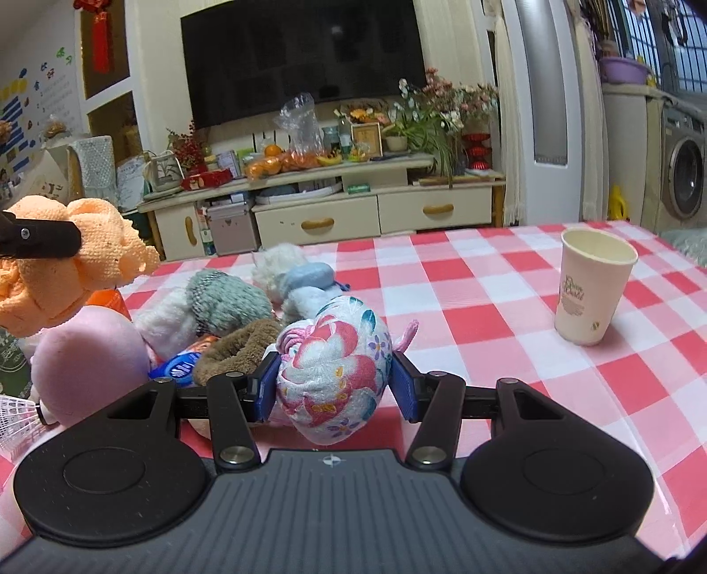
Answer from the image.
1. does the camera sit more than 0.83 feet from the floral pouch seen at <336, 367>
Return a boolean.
False
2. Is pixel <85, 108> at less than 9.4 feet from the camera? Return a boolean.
True
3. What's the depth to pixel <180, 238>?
4.6 feet.
